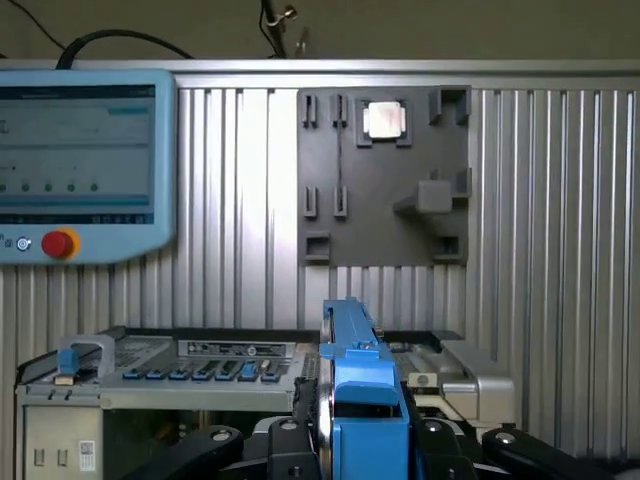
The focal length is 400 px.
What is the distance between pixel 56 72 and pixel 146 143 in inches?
5.30

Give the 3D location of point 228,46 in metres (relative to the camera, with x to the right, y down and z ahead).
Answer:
(-0.311, -0.679, 1.338)

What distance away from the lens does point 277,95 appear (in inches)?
19.05

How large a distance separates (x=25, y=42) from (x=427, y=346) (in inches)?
65.45

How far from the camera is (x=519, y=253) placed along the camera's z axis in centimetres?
48.0

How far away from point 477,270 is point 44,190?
1.735 feet

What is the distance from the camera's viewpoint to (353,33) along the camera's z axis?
1.324m

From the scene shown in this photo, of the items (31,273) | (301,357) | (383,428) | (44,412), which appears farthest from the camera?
(31,273)

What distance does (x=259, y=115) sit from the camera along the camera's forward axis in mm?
485

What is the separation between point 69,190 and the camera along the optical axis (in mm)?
458

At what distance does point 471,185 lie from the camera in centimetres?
44.0

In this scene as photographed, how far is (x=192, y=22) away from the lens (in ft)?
4.410

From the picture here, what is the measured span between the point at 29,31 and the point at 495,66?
1.584m

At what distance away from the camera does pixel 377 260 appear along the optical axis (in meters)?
0.479

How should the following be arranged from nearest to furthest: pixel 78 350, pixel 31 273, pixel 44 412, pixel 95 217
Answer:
pixel 44 412 → pixel 78 350 → pixel 95 217 → pixel 31 273

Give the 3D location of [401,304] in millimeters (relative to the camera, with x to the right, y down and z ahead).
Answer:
(101, 74, 485)

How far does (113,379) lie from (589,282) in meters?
0.535

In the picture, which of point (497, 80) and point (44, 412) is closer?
point (44, 412)

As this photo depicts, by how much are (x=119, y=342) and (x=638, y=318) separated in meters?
0.625

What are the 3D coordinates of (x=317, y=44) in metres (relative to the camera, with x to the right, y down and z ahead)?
(-0.006, -0.678, 1.325)

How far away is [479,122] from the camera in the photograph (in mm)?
480

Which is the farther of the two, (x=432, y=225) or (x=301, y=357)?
(x=432, y=225)

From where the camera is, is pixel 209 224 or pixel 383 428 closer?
pixel 383 428
